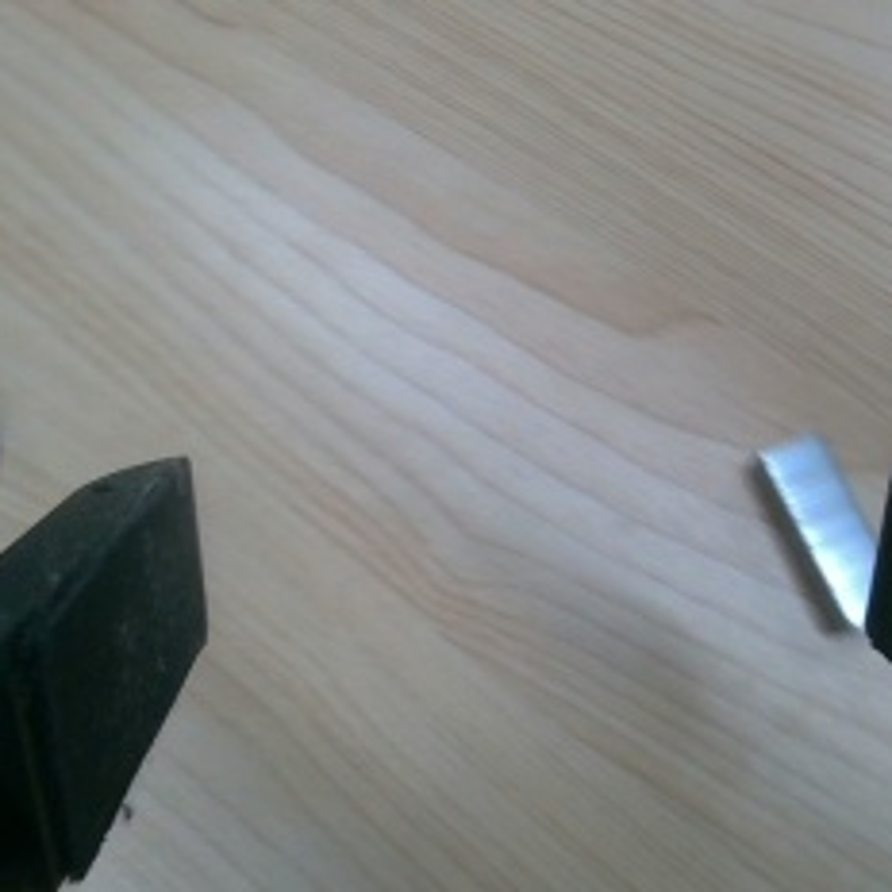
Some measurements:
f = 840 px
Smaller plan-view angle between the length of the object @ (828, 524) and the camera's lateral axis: 70°
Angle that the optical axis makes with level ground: 72°
